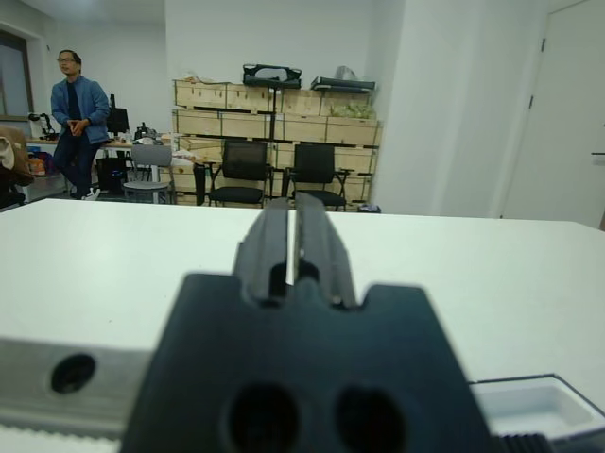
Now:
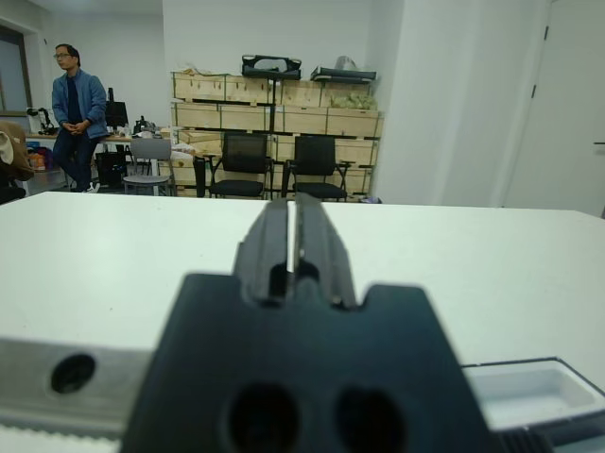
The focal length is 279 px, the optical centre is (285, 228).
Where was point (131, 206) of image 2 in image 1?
[131, 214]
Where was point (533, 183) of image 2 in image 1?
[531, 192]
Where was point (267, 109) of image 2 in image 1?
[268, 117]
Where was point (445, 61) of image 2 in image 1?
[443, 72]
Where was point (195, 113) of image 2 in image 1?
[196, 120]
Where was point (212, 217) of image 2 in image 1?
[212, 226]
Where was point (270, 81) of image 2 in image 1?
[271, 90]
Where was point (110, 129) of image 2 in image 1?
[111, 135]
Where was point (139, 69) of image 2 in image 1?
[141, 76]
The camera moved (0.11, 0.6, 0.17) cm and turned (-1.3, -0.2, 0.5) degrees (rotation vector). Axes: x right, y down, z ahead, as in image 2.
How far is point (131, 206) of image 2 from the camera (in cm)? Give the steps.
Match in image 1: (131, 214)
Lens distortion: small
Without the rotation = (131, 214) rotated by (1.3, 0.2, -0.5) degrees = (132, 209)
Disparity in y = 209 - 206 = 3 px, too small to triangulate
Depth ≈ 53.2 cm
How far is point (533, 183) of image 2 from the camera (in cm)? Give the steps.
Match in image 1: (531, 192)
Lens distortion: small
Without the rotation = (531, 192) rotated by (1.3, 0.2, -0.5) degrees = (533, 183)
Disparity in x = 533 - 533 = 0 px, too small to triangulate
Depth ≈ 194.1 cm
